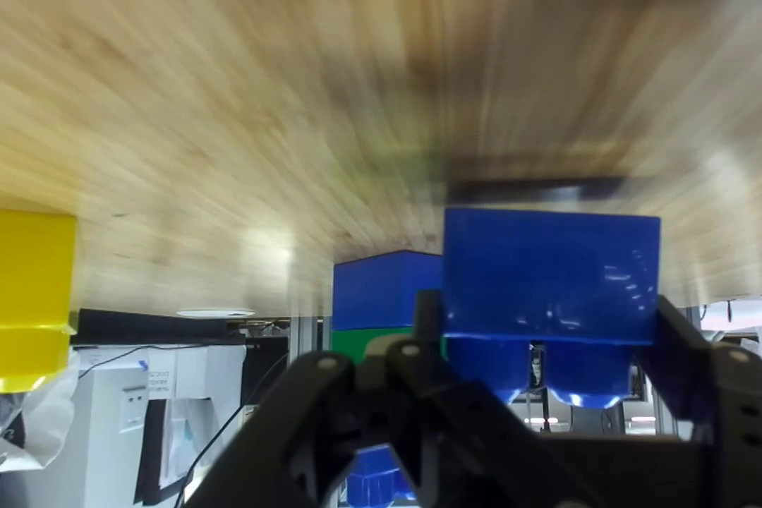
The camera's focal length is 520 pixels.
**I'd like to know the width of the blue block at (550,274).**
0.035 metres

**Measure the blue block at (550,274) for me, longest side.**
0.060 metres

**i need the depth for the blue block at (550,274)**
0.143 metres

